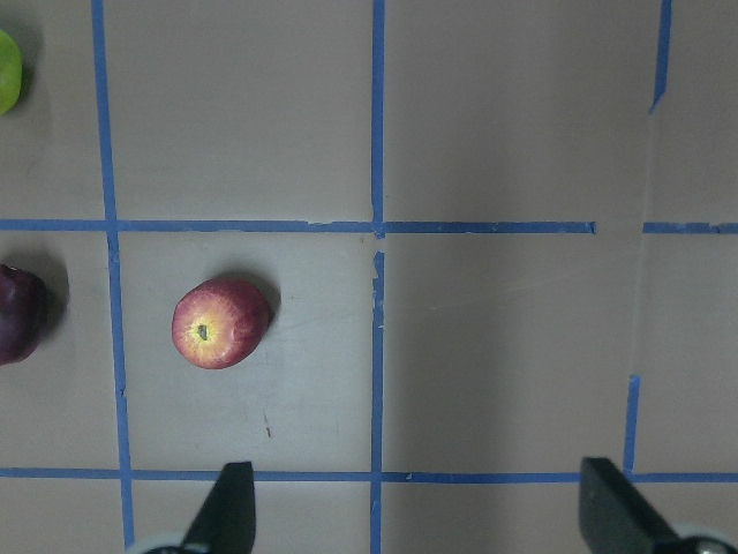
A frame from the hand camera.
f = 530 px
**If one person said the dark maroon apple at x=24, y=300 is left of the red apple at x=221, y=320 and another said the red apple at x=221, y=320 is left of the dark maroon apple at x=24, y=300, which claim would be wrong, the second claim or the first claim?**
the second claim

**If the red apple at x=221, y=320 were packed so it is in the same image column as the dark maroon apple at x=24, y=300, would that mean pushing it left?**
yes

